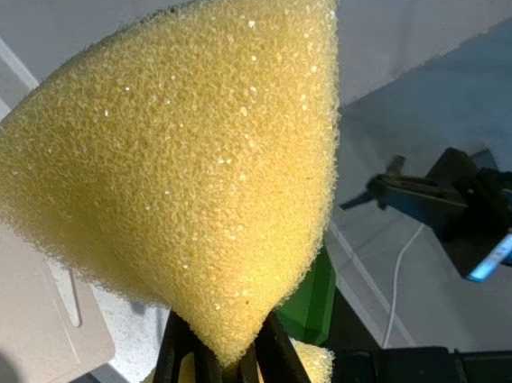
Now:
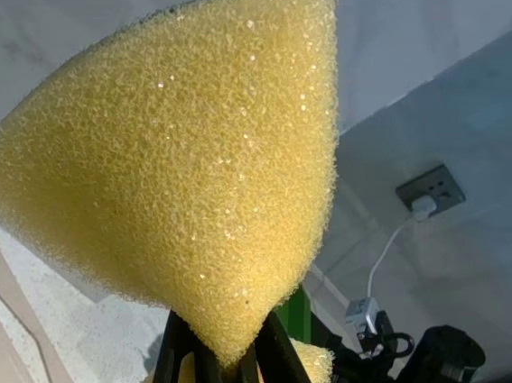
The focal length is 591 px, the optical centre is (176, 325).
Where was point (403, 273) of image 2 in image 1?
[432, 259]
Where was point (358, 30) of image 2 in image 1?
out of view
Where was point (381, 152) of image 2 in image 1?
[426, 130]
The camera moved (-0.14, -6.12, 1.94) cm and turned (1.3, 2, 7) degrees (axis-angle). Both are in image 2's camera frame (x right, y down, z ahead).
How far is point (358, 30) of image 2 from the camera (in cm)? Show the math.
In image 1: out of view, so can't triangulate
Depth by eye ~ 46.6 cm
